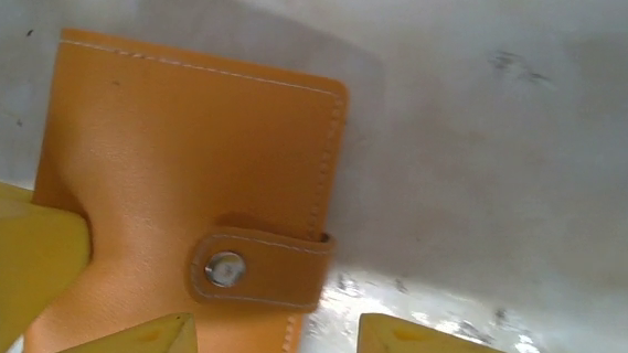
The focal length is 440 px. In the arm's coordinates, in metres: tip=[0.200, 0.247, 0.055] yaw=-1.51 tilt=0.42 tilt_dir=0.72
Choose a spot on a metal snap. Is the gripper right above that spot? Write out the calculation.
Metal snap: pixel (224, 269)
Spot straight below the gripper: (301, 289)
Gap right in the image ≈ -0.019 m
Gap up in the image ≈ 0.006 m
Image right, in the arm's axes = (cos(yaw), sin(yaw)) = (cos(-1.51), sin(-1.51)) = (0.061, -0.998)
Image up, in the arm's axes = (-sin(yaw), cos(yaw)) = (0.998, 0.061)
Move = gap right · image right + gap up · image up = -0.019 · (0.061, -0.998) + 0.006 · (0.998, 0.061) = (0.005, 0.019) m
Target = tip + move = (0.200, 0.247) + (0.005, 0.019) = (0.205, 0.266) m
Distance to move = √(0.005² + 0.019²) = 0.01965 m
Lined up (within 0.02 m)? 0.01965 < 0.02, so yes
